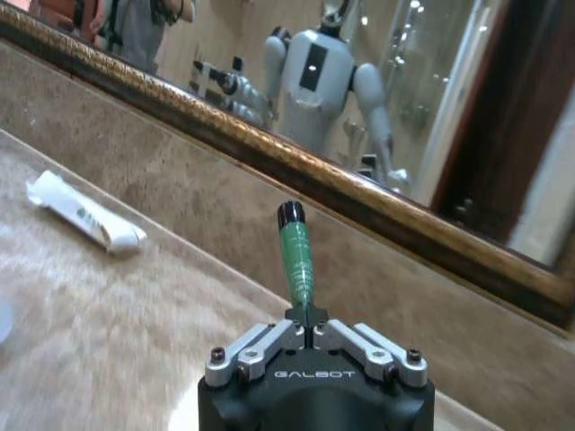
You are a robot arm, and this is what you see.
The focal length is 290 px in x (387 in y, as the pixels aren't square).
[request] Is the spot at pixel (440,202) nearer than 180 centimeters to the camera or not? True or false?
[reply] true
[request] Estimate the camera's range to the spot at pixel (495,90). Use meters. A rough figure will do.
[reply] 1.28 meters
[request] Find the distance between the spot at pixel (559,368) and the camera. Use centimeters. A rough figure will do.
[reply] 38 centimeters
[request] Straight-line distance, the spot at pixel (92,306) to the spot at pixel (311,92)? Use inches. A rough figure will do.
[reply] 40 inches
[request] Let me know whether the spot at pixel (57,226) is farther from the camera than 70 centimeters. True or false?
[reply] false
